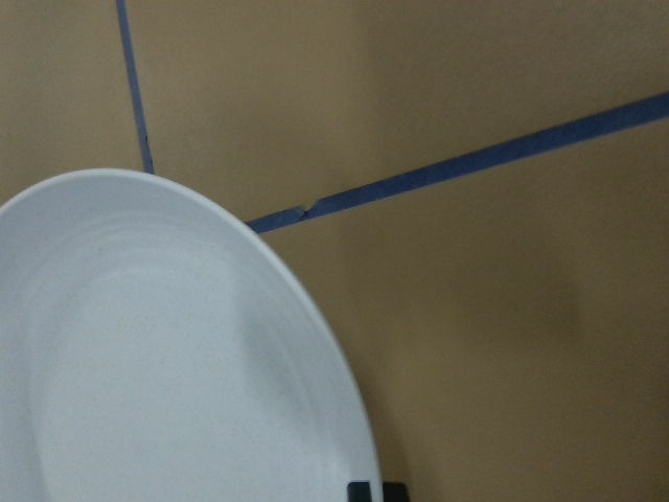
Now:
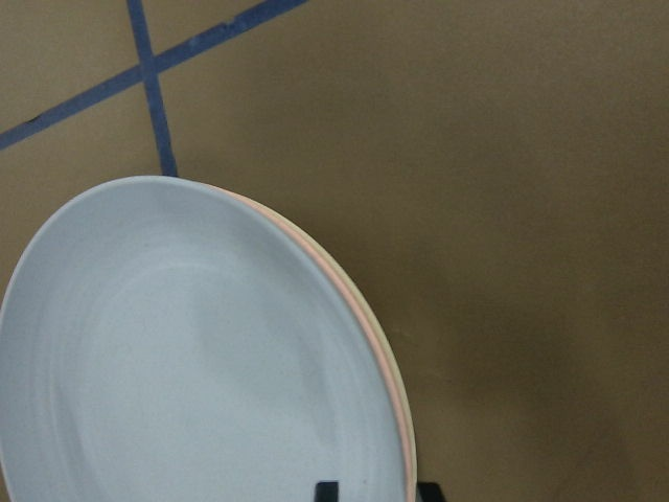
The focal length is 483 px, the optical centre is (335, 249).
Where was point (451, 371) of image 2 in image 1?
out of view
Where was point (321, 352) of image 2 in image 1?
out of view
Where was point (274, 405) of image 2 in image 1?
out of view
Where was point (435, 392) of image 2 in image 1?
out of view
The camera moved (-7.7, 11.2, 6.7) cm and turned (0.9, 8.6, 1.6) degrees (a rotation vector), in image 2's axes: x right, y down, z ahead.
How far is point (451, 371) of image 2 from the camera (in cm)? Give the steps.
Match in image 1: out of view, so can't triangulate
Depth by eye ≈ 20.4 cm
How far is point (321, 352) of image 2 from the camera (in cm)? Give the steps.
Match in image 1: out of view, so can't triangulate
Depth by eye ≈ 20.5 cm
